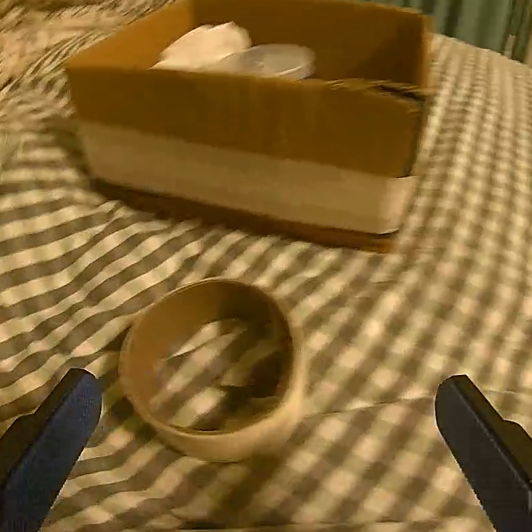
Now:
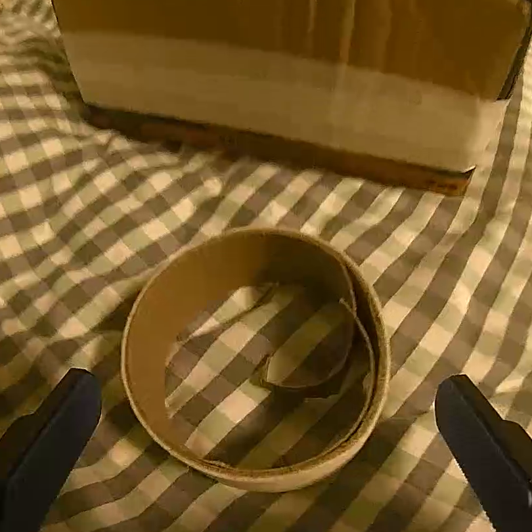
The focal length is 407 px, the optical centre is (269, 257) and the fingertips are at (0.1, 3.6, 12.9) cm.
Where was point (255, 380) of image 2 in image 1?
[216, 385]
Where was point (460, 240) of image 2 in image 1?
[377, 286]
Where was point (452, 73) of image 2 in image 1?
[365, 161]
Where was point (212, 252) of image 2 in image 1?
[188, 295]
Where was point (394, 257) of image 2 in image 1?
[323, 301]
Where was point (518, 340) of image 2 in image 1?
[419, 359]
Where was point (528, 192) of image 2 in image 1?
[441, 246]
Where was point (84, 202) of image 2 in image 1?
[95, 257]
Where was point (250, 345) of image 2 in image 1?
[213, 361]
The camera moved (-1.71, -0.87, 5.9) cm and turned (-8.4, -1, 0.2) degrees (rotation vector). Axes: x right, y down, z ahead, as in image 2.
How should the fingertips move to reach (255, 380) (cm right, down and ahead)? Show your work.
In image 1: (216, 385)
Lens distortion: small
With the camera's turn undone = (216, 385) rotated by (8.4, 1, -0.2) degrees = (225, 322)
Shift in y = 322 - 380 = -58 px
Pixels from centre = 322 - 257 = 65 px
Depth = (focal length × move down - pixels from centre × move ahead) / shift = (407 × (-0.87) - 65 × 5.9) / (-58) = (-354.09 - 383.5) / (-58) = -737.59 / (-58) = 12.7 cm
Right of the camera ≈ -0.4 cm
Down from the camera ≈ 4.0 cm
From the fingertips = (right, down, depth) - fingertips = (-0.4, 4.0, 12.7) - (0.1, 3.6, 12.9) = (-0.5, 0.4, -0.2) cm
Between the fingers? yes
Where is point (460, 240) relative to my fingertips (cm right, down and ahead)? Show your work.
In image 1: (377, 286)
Lens distortion: too large to triangulate
Depth by eye ≈ 16.1 cm
Right of the camera ≈ 8.2 cm
Down from the camera ≈ -0.7 cm
From the fingertips = (right, down, depth) - fingertips = (8.2, -0.7, 16.1) - (0.1, 3.6, 12.9) = (8.1, -4.3, 3.2) cm
Between the fingers? no
